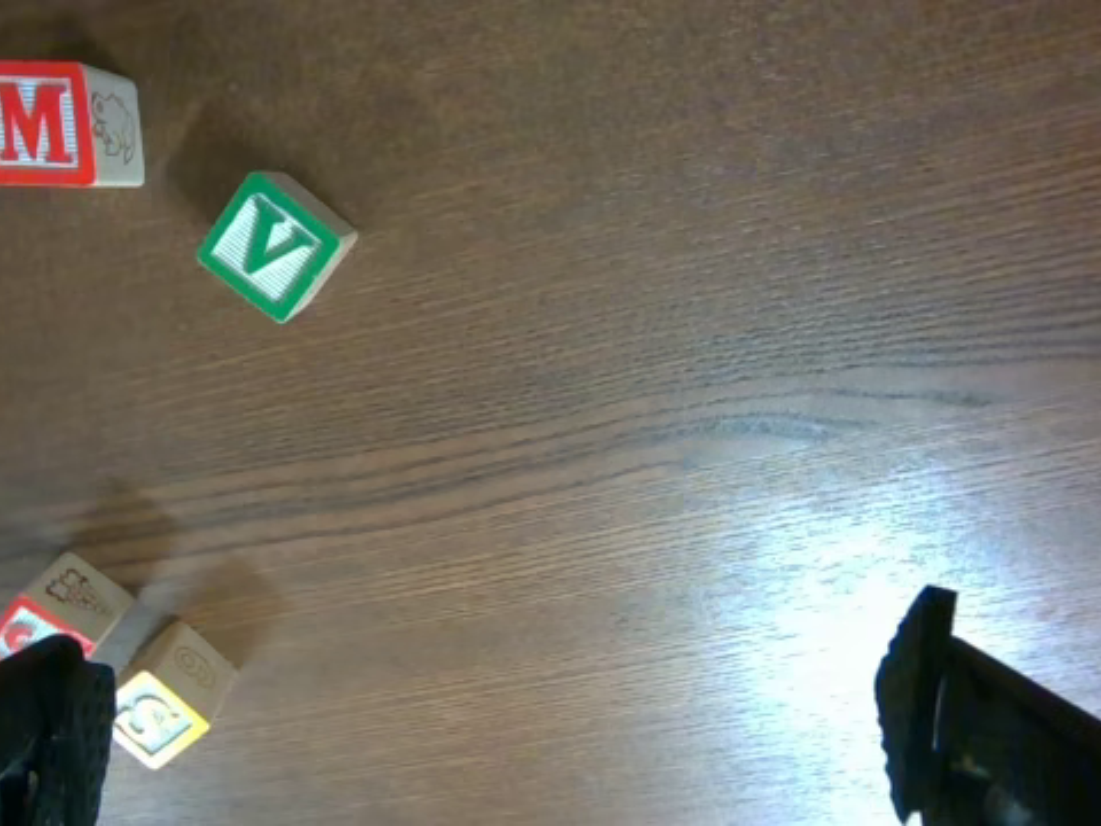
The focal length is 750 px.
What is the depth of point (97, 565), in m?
0.268
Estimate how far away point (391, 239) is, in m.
0.231
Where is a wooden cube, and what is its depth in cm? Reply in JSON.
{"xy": [180, 675], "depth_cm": 25.5}
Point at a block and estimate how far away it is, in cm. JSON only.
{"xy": [276, 244], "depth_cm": 20.2}
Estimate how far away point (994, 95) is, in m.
0.214
